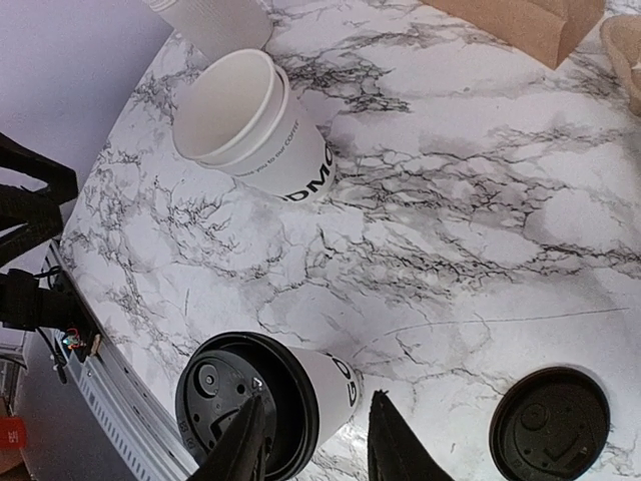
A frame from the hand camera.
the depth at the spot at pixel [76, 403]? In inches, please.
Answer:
About 16.3 inches.
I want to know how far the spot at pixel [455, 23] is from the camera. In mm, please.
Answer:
About 291 millimeters from the camera.
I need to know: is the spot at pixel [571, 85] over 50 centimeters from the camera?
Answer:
nope
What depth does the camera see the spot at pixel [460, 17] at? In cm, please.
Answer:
The spot at pixel [460, 17] sits about 28.9 centimeters away.
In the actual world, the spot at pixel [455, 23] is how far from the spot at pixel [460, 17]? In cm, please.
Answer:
Roughly 1.0 centimeters.
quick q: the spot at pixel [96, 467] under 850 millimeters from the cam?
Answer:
yep
